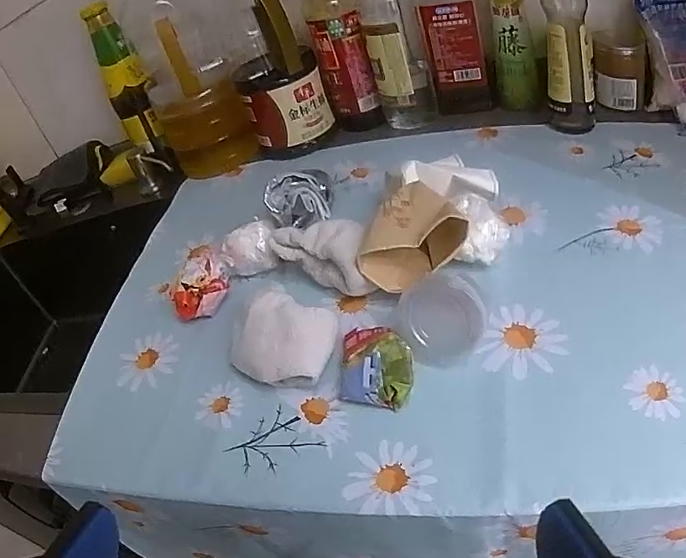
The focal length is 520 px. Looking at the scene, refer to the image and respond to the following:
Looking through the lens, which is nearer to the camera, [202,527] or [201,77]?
[202,527]

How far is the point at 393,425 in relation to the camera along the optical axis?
0.317 m

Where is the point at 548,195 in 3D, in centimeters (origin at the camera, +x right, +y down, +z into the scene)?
(18.7, -8.2, 44.4)

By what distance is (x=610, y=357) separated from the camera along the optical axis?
0.308 m

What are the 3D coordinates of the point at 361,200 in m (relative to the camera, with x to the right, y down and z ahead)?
(0.019, -0.077, 0.506)

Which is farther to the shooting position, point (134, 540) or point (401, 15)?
point (401, 15)

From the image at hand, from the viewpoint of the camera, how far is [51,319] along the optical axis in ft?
2.740

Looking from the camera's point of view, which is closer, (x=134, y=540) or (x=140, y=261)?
(x=134, y=540)

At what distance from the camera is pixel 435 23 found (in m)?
0.515

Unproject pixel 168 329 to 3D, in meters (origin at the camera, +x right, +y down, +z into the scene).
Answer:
(-0.157, 0.042, 0.444)

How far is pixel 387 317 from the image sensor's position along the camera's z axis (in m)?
0.386

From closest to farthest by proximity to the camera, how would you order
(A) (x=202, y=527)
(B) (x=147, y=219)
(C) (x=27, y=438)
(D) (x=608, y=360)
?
1. (D) (x=608, y=360)
2. (A) (x=202, y=527)
3. (C) (x=27, y=438)
4. (B) (x=147, y=219)

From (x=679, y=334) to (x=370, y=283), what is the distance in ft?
0.759

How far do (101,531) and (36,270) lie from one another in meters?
0.826

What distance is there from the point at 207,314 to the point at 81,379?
140 millimetres

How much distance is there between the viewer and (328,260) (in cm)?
40.1

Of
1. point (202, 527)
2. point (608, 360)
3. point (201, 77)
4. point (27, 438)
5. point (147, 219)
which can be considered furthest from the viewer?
point (147, 219)

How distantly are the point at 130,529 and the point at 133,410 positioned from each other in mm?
129

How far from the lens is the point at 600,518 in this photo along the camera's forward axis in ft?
0.807

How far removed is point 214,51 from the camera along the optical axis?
0.564 metres

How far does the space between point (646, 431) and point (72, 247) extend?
30.23 inches

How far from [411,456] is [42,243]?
696 mm

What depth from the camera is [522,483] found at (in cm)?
26.5
